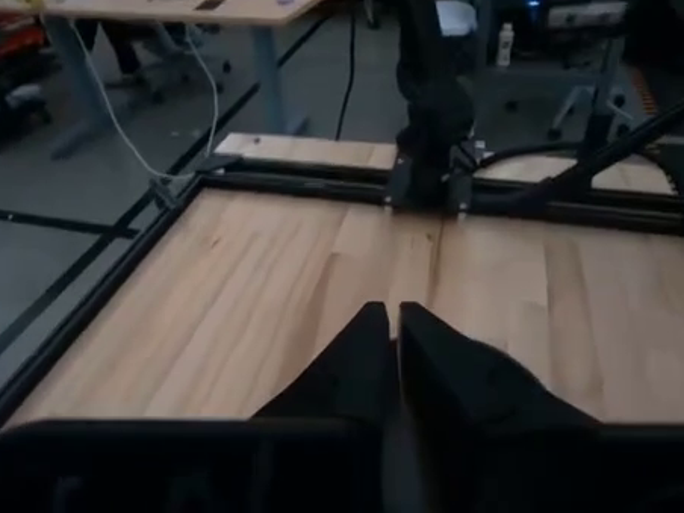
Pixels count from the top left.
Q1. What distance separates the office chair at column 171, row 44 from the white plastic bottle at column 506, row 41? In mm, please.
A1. 2252 millimetres or so.

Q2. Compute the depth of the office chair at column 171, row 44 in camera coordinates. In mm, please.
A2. The camera is 3401 millimetres from the office chair at column 171, row 44.

